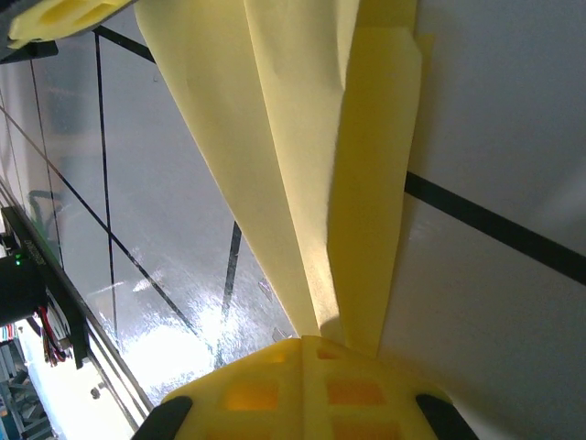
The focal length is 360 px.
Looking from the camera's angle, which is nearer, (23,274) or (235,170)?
(235,170)

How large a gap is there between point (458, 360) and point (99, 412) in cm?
38.1

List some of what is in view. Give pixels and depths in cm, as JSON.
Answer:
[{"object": "paper", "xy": [302, 137], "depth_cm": 7.6}]

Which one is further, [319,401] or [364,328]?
[364,328]

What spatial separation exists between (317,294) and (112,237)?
5.88 inches

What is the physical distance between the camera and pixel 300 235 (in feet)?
0.282

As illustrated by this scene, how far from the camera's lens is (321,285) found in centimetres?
8.5

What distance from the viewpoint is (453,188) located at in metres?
0.064

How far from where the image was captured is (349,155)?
7.2 cm

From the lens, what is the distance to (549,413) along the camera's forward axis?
6.3 centimetres

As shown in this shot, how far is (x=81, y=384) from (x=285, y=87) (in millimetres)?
421

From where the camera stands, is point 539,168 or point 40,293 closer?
point 539,168

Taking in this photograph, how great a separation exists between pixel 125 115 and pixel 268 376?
123mm

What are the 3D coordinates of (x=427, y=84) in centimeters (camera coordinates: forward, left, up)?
(6.3, -2.3, 2.4)

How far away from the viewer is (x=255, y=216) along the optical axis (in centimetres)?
10.2

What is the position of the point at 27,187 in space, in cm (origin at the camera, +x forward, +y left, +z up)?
(31.7, 23.5, 3.2)

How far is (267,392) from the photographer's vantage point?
7.0cm

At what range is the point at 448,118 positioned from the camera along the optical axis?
0.203 ft
